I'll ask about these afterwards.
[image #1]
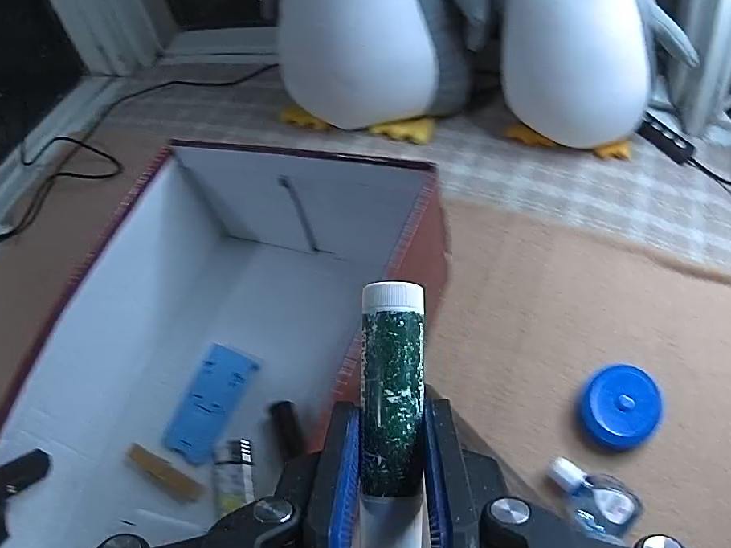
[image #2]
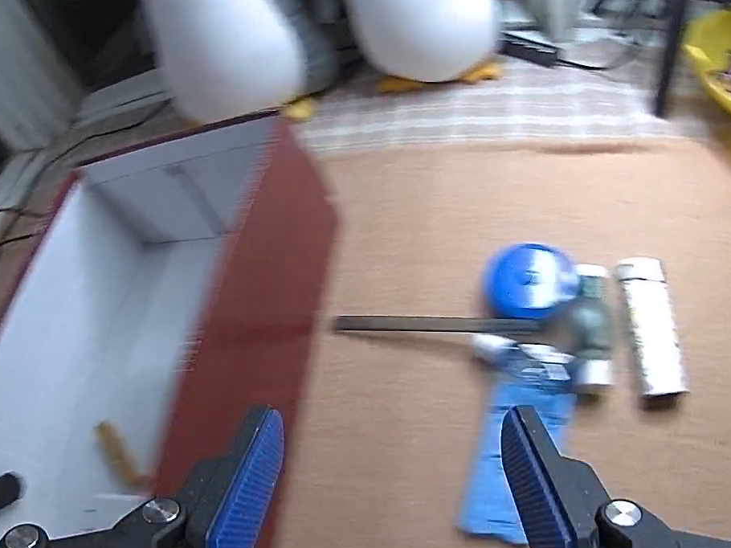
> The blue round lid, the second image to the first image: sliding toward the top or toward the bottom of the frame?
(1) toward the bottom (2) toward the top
1
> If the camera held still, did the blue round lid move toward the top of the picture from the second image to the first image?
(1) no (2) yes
1
